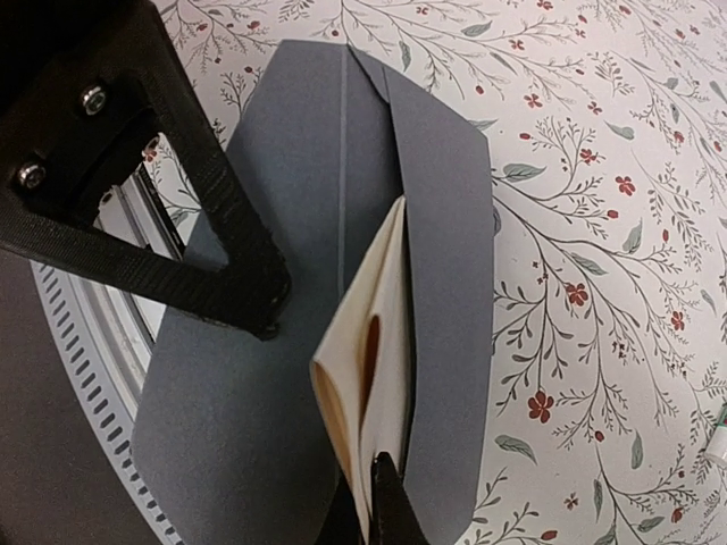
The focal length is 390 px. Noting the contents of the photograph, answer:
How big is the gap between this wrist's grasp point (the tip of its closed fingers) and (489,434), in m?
0.139

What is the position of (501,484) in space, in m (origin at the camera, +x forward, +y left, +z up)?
(0.196, -0.081, -0.127)

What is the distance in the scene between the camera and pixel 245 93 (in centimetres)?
27.2

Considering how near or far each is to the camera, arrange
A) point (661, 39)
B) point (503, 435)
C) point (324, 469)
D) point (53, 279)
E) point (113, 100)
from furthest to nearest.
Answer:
point (661, 39) → point (53, 279) → point (503, 435) → point (324, 469) → point (113, 100)

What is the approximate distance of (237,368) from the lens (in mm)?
85

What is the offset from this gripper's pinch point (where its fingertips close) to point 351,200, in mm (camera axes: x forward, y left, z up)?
(4, 5, 70)

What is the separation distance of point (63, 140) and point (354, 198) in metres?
0.072

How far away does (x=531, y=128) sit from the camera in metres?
0.248

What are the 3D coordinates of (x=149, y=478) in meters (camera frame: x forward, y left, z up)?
(0.076, 0.053, -0.051)

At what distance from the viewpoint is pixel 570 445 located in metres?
0.197

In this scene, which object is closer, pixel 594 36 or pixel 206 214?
pixel 206 214

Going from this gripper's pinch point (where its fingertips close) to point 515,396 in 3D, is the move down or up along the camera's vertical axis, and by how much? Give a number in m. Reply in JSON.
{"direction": "down", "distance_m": 0.022}

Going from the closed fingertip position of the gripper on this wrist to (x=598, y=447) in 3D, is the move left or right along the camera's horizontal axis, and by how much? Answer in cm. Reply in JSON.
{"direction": "right", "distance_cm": 14.4}

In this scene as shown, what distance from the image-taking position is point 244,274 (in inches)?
3.21

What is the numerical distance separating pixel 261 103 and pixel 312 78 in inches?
0.60

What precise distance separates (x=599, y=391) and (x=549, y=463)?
5.5 cm

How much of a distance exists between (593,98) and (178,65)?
0.304 meters

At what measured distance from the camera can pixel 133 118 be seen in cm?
7.6

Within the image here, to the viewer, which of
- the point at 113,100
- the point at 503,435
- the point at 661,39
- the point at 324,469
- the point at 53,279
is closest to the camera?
the point at 113,100

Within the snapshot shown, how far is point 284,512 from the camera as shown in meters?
0.084

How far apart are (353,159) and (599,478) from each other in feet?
0.783

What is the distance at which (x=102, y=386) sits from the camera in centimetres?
22.3

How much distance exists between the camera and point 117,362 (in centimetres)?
22.6

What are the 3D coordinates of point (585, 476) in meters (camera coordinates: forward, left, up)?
(0.191, -0.138, -0.129)

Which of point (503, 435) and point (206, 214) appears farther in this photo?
point (503, 435)

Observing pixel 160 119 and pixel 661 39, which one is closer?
pixel 160 119

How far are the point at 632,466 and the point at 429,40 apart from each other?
347mm
